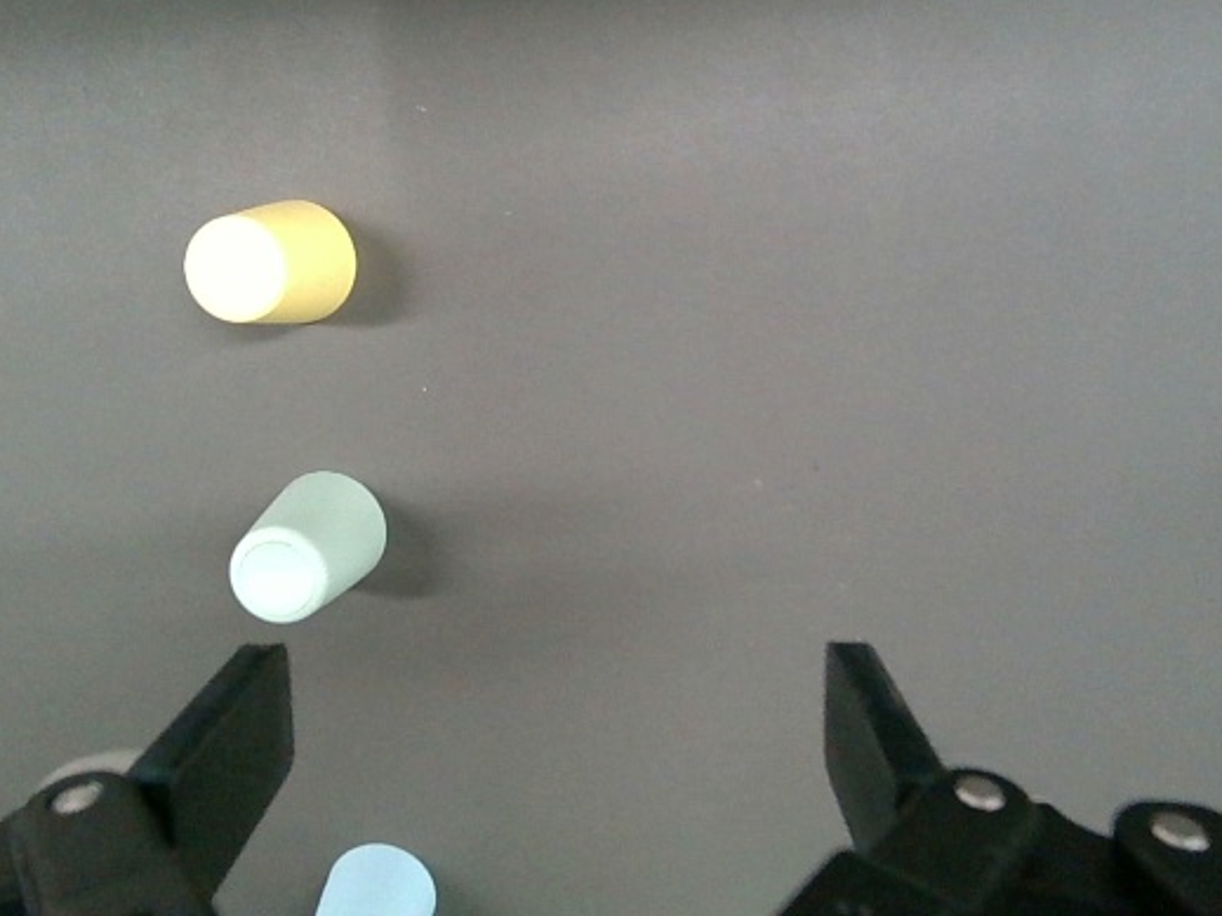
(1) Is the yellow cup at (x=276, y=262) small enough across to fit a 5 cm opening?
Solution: No
